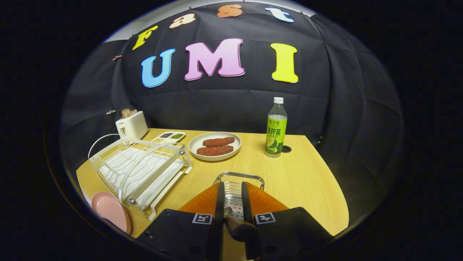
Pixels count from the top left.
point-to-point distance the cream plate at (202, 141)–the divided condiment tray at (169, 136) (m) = 0.201
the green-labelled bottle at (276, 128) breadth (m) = 0.061
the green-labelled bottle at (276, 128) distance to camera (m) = 0.333
